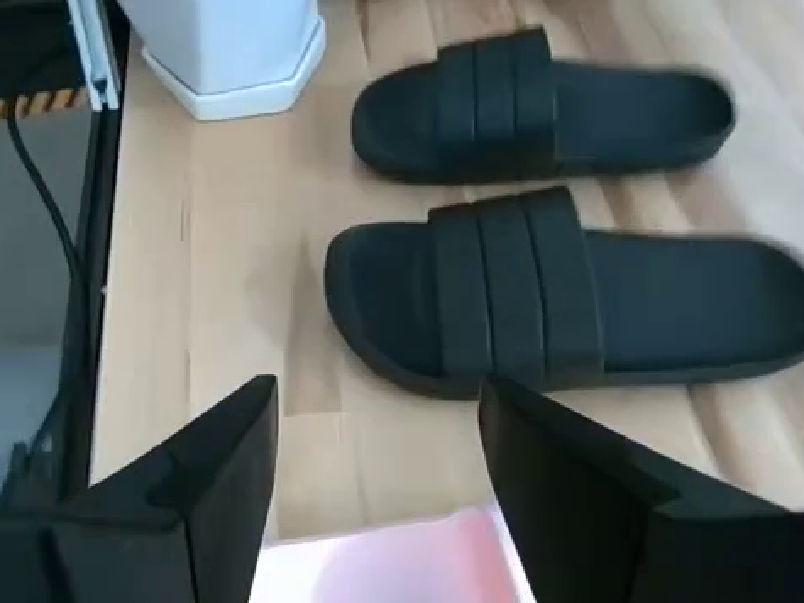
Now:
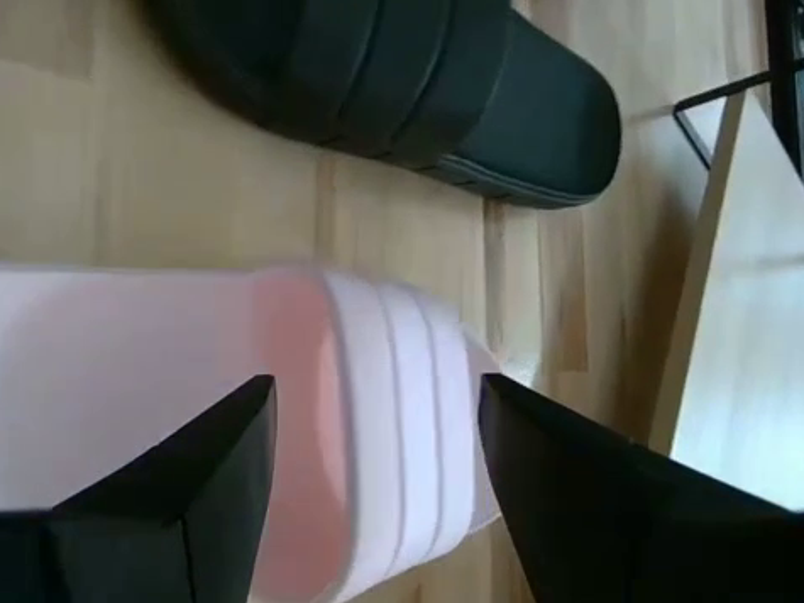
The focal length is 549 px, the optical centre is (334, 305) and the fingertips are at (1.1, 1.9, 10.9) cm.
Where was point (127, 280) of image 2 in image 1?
[373, 533]
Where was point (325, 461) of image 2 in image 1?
out of view
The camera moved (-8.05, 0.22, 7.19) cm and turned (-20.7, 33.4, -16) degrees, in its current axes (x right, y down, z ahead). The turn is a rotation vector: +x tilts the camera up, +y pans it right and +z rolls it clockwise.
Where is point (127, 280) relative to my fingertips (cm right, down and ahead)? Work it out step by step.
Match in image 1: (373, 533)
Lens distortion: small
With the camera's turn undone = (373, 533) rotated by (20.7, -33.4, 16) degrees = (-8, 292)
Parallax in x = -8 − 127 = -135 px
Pixels from centre = -8 − 334 = -342 px
Depth = (focal length × move right − pixels from centre × move ahead) / parallax = (549 × (-8.05) − (-342) × 7.19) / (-135) = (-4419.45 − (-2458.98)) / (-135) = -1960.47 / (-135) = 14.5 cm
Right of the camera = (x − centre x) × depth / focal length = (127 − 334) × 14.5 / 549 = -5.5 cm
Down from the camera = (y − centre y) × depth / focal length = (280 − 305) × 14.5 / 549 = -0.7 cm
From the fingertips = (right, down, depth) − fingertips = (-5.5, -0.7, 14.5) − (1.1, 1.9, 10.9) = (-6.6, -2.6, 3.6) cm
Is that point where the fingertips would close? no
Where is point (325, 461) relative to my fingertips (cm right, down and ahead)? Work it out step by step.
Match in image 1: out of view, so can't triangulate
Estimated depth ≈ 14.6 cm
Right of the camera = (x − centre x) × depth / focal length = (325 − 334) × 14.6 / 549 = -0.2 cm
Down from the camera = (y − centre y) × depth / focal length = (461 − 305) × 14.6 / 549 = 4.1 cm
From the fingertips = (right, down, depth) − fingertips = (-0.2, 4.1, 14.6) − (1.1, 1.9, 10.9) = (-1.3, 2.2, 3.7) cm
Is that point where the fingertips would close? no
